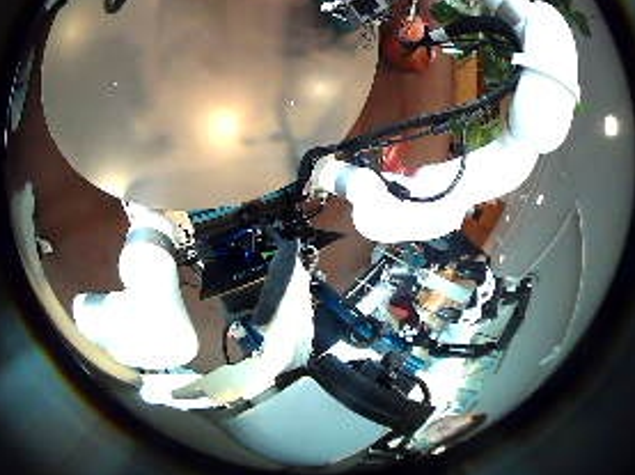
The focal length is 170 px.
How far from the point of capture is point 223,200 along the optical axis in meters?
0.321

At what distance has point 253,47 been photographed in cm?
16.4

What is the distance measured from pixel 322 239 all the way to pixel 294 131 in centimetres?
28.3

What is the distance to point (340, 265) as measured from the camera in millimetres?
2629

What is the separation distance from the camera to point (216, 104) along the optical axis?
20.4 centimetres

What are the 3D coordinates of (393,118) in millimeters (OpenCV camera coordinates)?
(981, -1394, 1683)

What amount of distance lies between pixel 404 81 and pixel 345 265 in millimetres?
2774

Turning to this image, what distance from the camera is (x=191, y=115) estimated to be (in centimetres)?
19.2

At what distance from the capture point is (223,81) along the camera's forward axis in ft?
0.601

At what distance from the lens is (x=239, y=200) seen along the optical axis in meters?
0.344

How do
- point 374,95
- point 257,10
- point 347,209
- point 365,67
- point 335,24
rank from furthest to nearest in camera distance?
point 347,209, point 374,95, point 365,67, point 335,24, point 257,10

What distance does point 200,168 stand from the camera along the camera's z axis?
25.7cm

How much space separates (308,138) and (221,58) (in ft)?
0.835

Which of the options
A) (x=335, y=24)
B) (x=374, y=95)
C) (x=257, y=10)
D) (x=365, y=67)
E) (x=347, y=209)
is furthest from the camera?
(x=347, y=209)

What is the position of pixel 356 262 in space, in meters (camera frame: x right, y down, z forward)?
(0.625, 0.434, 2.977)

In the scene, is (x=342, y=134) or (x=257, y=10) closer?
(x=257, y=10)

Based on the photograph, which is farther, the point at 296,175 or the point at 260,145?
the point at 296,175

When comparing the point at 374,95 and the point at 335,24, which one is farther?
the point at 374,95

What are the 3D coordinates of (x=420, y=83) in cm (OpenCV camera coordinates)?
(175.5, -226.3, 173.7)

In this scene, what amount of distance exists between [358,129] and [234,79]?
1.561 meters

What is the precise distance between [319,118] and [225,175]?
253 mm

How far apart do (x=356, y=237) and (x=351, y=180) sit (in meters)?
2.185

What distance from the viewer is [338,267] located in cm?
261.0
